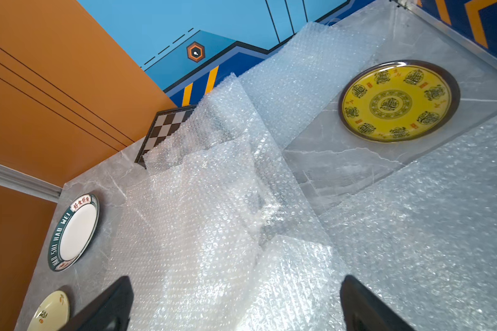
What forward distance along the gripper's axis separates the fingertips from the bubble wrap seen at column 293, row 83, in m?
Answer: 0.403 metres in the pointing direction.
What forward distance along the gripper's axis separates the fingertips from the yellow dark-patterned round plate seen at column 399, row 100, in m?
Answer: 0.288 metres in the pointing direction.
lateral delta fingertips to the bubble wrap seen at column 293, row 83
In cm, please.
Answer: Best guess: 11.5 centimetres to the right.
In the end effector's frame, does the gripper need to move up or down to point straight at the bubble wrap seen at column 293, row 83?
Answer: Move the gripper up.
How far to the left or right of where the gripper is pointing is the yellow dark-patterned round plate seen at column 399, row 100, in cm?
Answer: 26.1 centimetres to the right, roughly.
